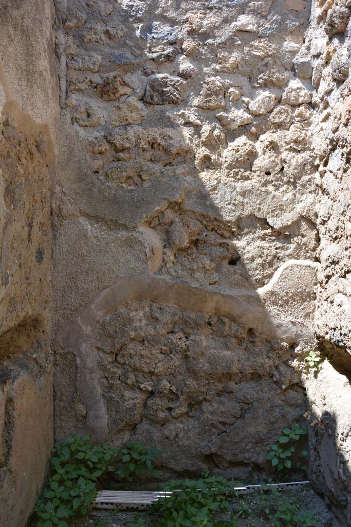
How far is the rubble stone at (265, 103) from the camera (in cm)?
170.0
